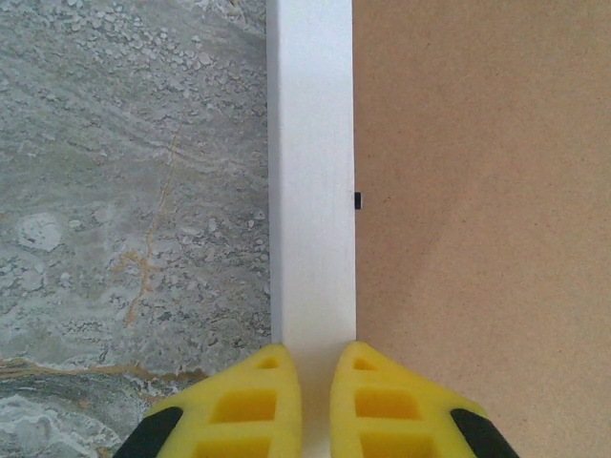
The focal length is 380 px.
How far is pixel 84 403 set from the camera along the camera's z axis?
102 mm

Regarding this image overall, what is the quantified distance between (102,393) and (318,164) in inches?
3.40

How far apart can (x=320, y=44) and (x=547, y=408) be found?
0.474ft

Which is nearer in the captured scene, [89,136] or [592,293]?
[89,136]

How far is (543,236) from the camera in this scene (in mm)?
132

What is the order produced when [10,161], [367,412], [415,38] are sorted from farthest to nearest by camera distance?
[415,38] → [10,161] → [367,412]

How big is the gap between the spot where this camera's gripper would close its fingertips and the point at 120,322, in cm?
5.6

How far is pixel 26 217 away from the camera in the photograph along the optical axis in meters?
0.10

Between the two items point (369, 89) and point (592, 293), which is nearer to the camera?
point (369, 89)

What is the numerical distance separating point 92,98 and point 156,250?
44mm

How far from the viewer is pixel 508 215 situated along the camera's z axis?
0.422ft

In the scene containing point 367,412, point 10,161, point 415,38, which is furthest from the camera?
point 415,38

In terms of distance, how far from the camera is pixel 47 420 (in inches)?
3.94

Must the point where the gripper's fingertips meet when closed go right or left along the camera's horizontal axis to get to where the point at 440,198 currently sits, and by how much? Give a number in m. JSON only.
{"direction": "right", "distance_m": 0.041}

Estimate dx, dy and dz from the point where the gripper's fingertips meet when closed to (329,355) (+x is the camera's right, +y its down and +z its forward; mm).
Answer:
(3, -7, -9)

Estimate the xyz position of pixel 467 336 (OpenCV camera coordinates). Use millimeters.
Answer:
(53, 36, 126)

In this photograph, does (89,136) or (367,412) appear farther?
(89,136)

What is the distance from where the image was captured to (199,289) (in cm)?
10.8

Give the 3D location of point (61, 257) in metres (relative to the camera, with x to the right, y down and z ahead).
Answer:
(-0.067, 0.007, 0.100)

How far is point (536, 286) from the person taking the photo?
13.2cm

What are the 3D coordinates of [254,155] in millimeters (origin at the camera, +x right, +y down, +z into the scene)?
(-16, -22, 110)

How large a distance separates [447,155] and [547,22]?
0.06m

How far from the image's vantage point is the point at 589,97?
134 mm

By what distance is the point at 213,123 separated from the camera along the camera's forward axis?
10.7 centimetres

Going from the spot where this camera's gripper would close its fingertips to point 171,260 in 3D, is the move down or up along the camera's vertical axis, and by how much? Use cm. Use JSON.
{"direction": "up", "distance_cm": 2.6}

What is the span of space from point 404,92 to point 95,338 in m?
0.12
